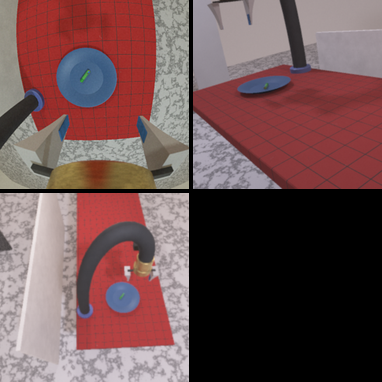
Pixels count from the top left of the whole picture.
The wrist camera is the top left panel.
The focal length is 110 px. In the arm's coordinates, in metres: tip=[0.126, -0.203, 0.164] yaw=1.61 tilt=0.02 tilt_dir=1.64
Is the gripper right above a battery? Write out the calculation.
Battery: at (84, 76)
Spot straight below the gripper: (102, 80)
Gap right in the image ≈ -0.054 m
Gap up in the image ≈ 0.016 m
Image right, in the arm's axes = (cos(yaw), sin(yaw)) = (cos(1.61), sin(1.61)) = (-0.039, 0.999)
Image up, in the arm's axes = (-sin(yaw), cos(yaw)) = (-0.999, -0.039)
Move = gap right * image right + gap up * image up = -0.054 * (-0.039, 0.999) + 0.016 * (-0.999, -0.039) = (-0.014, -0.055) m
Target = tip + move = (0.126, -0.203) + (-0.014, -0.055) = (0.112, -0.258) m
Distance to move = sqrt((-0.014)^2 + (-0.055)^2) = 0.057 m
Lined up (within 0.02 m)? 0.057 >= 0.02, so no
